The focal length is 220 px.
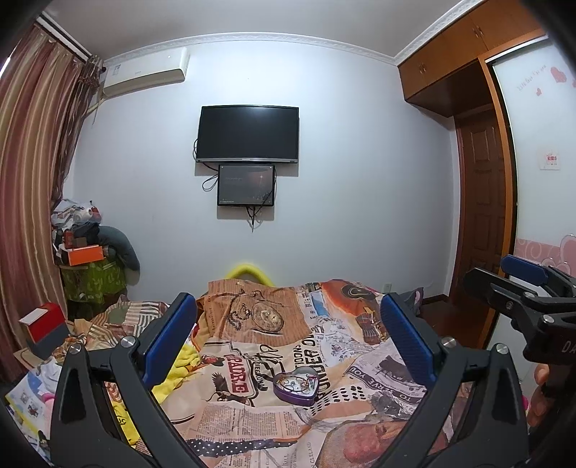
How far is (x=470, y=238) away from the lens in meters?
1.61

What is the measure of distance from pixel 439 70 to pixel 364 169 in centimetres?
112.8

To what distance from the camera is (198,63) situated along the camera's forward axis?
1.36 m

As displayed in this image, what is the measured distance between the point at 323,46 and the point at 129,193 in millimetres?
2122

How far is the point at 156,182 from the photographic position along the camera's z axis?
1446 mm

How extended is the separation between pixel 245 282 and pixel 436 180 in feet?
6.53

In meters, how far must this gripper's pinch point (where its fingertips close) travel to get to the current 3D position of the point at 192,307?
0.06

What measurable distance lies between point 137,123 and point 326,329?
1.97 metres

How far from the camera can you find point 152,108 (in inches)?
53.65

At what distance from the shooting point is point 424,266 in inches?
73.76

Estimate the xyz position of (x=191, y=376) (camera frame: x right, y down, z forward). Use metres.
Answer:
(-0.225, 0.333, 0.395)

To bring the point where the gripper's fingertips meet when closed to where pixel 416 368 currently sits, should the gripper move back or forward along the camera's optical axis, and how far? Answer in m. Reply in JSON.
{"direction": "back", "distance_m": 0.055}

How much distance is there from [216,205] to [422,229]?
5.963 feet

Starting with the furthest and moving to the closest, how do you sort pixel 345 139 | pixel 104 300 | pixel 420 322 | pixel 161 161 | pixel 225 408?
pixel 345 139 > pixel 161 161 > pixel 104 300 > pixel 225 408 > pixel 420 322

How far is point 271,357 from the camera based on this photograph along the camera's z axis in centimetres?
54.1

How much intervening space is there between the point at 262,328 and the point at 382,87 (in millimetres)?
2150

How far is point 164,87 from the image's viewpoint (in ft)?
4.43

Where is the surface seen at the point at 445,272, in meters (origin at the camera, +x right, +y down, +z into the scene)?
(1.699, 0.439, 1.937)

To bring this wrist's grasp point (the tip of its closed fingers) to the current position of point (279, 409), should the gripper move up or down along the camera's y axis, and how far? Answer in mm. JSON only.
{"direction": "down", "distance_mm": 319}

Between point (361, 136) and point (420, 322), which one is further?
point (361, 136)

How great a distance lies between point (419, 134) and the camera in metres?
1.72

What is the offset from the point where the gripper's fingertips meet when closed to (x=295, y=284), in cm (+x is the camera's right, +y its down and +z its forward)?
(5.2, 37.8, 155.9)

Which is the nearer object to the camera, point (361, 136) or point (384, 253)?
point (361, 136)

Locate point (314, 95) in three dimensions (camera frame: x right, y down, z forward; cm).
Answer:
(20.9, -110.4, 154.5)

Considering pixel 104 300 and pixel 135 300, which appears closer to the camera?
pixel 104 300

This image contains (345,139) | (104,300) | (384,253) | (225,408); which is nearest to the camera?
(225,408)

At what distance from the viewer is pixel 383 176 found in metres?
1.70
